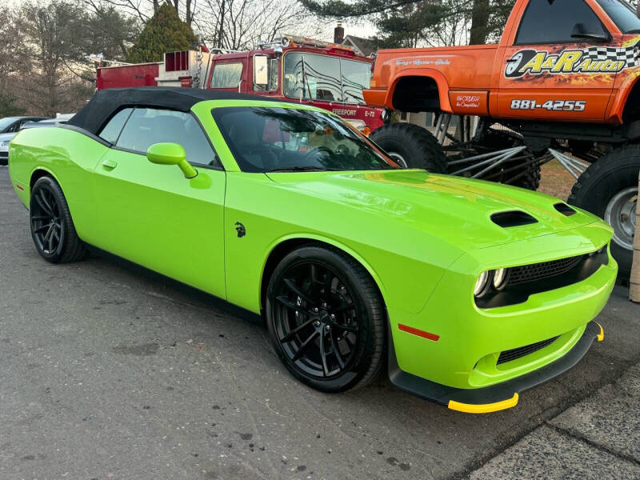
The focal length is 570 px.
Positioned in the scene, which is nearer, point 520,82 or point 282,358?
point 282,358

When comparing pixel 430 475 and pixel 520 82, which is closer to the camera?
pixel 430 475

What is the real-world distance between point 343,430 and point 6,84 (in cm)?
3440

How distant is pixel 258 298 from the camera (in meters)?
3.24

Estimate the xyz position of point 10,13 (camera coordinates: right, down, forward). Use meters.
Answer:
(-16.20, -11.88, 30.09)

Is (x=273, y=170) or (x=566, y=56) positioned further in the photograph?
(x=566, y=56)

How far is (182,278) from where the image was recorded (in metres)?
3.68

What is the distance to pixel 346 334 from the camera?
9.52ft

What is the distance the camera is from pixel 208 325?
385 centimetres

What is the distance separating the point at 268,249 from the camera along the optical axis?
10.2ft

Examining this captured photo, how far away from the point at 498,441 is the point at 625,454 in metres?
0.54

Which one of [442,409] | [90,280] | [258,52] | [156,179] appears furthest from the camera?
[258,52]

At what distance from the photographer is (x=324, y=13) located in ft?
66.5

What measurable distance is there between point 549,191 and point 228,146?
29.0 feet

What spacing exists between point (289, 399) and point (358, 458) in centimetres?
58

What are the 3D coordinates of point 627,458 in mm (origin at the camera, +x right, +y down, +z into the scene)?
(1350, 957, 2521)

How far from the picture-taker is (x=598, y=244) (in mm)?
3045

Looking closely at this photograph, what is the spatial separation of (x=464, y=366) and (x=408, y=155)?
4.22 metres

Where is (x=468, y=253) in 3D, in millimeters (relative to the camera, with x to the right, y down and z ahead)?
(620, 55, 2400)

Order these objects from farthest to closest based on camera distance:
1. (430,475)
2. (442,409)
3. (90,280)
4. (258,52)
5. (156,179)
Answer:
(258,52) > (90,280) > (156,179) > (442,409) > (430,475)

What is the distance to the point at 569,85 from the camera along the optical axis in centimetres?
539

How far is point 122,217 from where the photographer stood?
4027 millimetres

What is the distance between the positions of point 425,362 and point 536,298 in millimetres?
590
